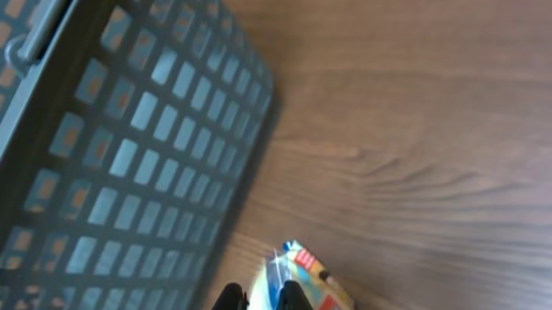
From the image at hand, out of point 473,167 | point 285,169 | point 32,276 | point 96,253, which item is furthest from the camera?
point 285,169

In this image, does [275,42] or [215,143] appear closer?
[215,143]

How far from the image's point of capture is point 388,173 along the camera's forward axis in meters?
0.365

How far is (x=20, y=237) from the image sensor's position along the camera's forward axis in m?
0.207

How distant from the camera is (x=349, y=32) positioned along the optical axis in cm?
44.0

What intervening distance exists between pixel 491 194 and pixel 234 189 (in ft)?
0.754

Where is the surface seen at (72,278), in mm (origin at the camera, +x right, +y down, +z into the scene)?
(-138, 84, 246)

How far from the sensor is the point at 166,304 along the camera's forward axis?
1.120 feet

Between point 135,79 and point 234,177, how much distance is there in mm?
161

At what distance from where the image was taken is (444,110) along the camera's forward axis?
14.15 inches

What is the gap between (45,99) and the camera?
0.640 ft

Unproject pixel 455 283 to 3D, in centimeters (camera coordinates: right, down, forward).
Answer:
(14.3, 10.3, 30.9)

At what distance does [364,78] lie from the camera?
411 millimetres

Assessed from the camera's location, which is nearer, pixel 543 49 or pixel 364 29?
pixel 543 49

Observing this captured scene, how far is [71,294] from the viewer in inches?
9.78

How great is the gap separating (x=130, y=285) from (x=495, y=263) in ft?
0.938

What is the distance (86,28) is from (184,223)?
18.4cm

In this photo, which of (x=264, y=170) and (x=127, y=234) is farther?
(x=264, y=170)

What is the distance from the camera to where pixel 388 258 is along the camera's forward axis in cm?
33.8

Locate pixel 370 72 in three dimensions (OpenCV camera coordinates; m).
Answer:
(0.098, -0.087, 0.410)

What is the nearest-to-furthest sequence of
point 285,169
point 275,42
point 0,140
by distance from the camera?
point 0,140 < point 285,169 < point 275,42

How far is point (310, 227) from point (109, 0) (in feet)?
0.877

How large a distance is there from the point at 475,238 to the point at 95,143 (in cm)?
29.4
